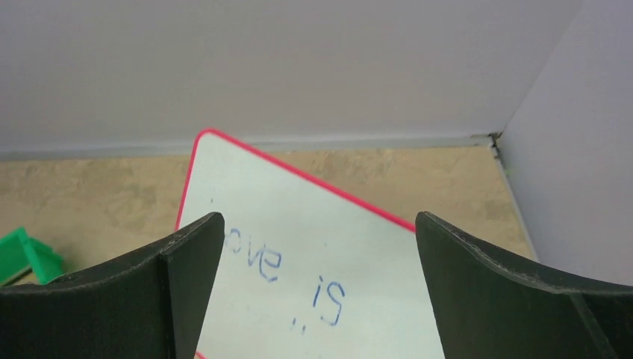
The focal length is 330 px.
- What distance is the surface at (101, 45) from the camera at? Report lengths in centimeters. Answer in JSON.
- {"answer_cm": 50.9}
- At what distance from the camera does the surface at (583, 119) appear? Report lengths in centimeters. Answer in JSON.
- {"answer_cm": 43.7}
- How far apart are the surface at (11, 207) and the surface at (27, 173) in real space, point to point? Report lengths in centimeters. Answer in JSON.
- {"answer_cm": 8.2}
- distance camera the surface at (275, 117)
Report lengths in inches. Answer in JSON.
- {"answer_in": 25.3}
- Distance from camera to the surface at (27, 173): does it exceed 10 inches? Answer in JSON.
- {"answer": true}
